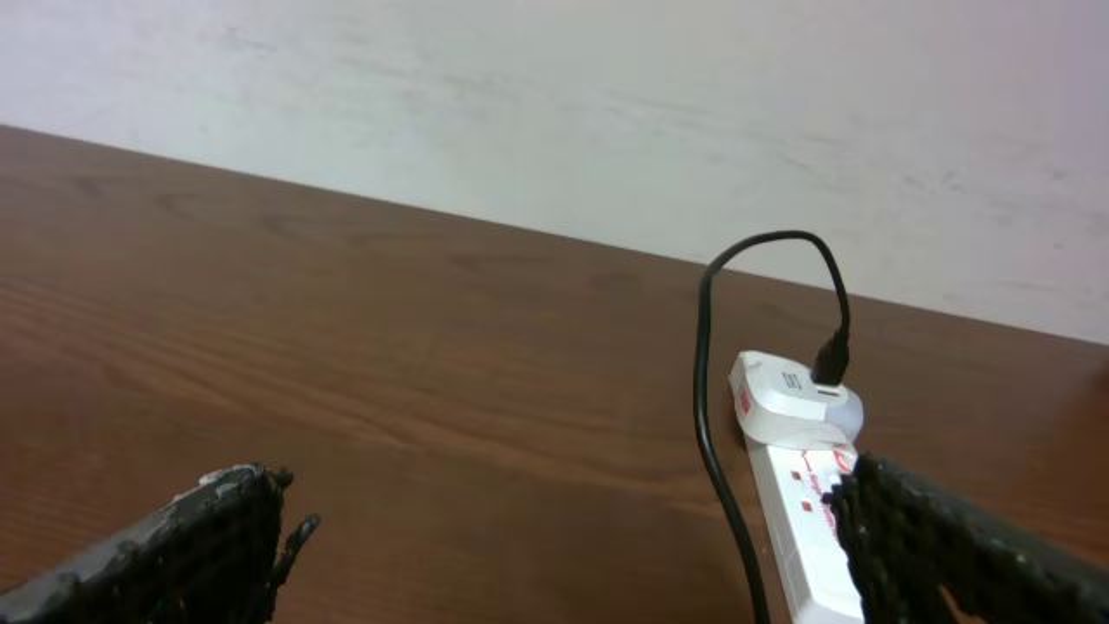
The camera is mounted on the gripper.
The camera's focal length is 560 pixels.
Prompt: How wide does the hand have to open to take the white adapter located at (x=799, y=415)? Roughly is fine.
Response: About 5 cm, judging by the image.

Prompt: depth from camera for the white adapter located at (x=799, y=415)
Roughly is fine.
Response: Roughly 33 cm from the viewpoint.

